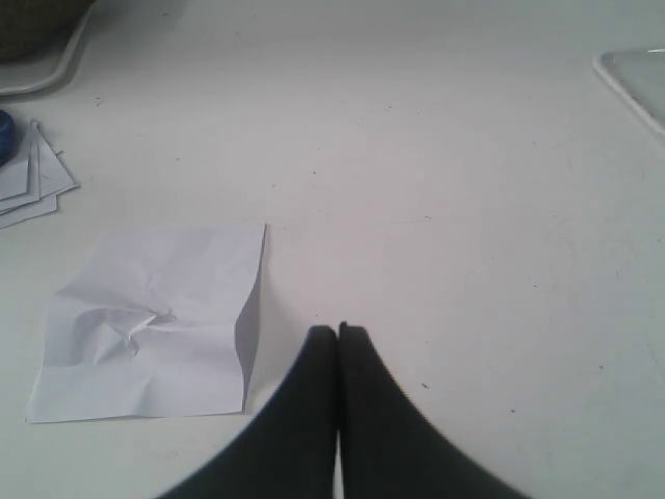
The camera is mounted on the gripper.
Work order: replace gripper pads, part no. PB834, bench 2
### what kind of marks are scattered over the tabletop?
small dark specks

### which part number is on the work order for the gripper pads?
The part number is PB834.

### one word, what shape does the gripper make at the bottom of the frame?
triangle

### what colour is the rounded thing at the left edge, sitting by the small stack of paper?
dark blue

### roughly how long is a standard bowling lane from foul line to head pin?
about 18.3 m (60 ft)

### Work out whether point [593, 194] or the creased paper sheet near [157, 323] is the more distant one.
Point [593, 194].

